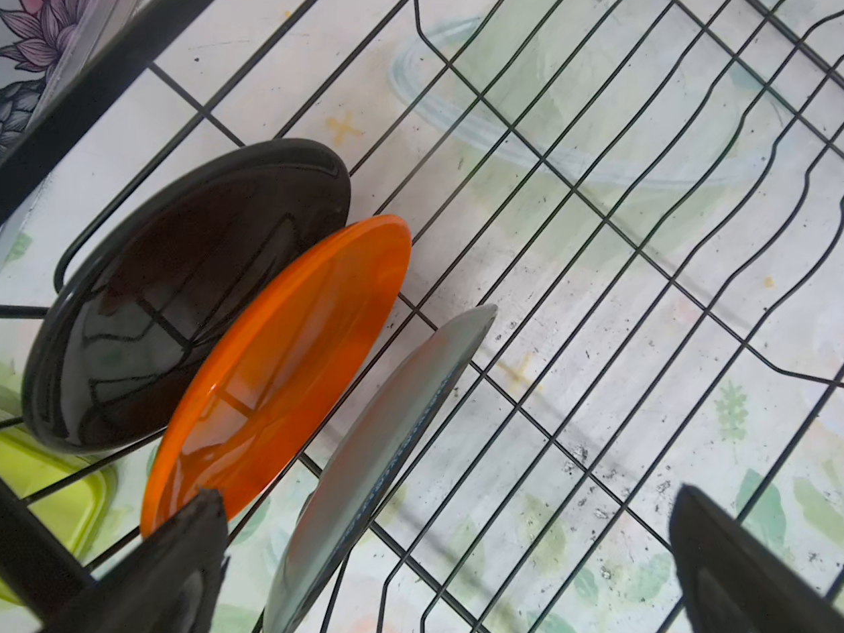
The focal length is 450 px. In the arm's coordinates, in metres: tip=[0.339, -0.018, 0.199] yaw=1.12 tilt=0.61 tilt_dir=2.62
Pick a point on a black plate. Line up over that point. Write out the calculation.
Black plate: pixel (147, 306)
Going straight down, the gripper lands at: (431, 395)
Gap right in the image ≈ -0.104 m
Gap up in the image ≈ 0.047 m
Image right, in the arm's axes = (cos(yaw), sin(yaw)) = (cos(1.12), sin(1.12)) = (0.436, 0.900)
Image up, in the arm's axes = (-sin(yaw), cos(yaw)) = (-0.900, 0.436)
Move = gap right · image right + gap up · image up = -0.104 · (0.436, 0.900) + 0.047 · (-0.900, 0.436) = (-0.088, -0.073) m
New position = tip + move = (0.339, -0.018) + (-0.088, -0.073) = (0.251, -0.091) m
Length of the move = √((-0.088)² + (-0.073)²) = 0.114 m
Lined up before moving (within 0.02 m)? 0.114 ≥ 0.02, so no
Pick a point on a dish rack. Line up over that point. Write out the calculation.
Dish rack: pixel (777, 60)
Going straight down, the gripper lands at: (431, 395)
Gap right in the image ≈ 0.235 m
Gap up in the image ≈ 0.205 m
Image right, in the arm's axes = (cos(yaw), sin(yaw)) = (cos(1.12), sin(1.12)) = (0.436, 0.900)
Image up, in the arm's axes = (-sin(yaw), cos(yaw)) = (-0.900, 0.436)
Move = gap right · image right + gap up · image up = 0.235 · (0.436, 0.900) + 0.205 · (-0.900, 0.436) = (-0.082, 0.301) m
New position = tip + move = (0.339, -0.018) + (-0.082, 0.301) = (0.257, 0.283) m
Length of the move = √((-0.082)² + 0.301²) = 0.312 m
Lined up before moving (within 0.02 m)? 0.312 ≥ 0.02, so no
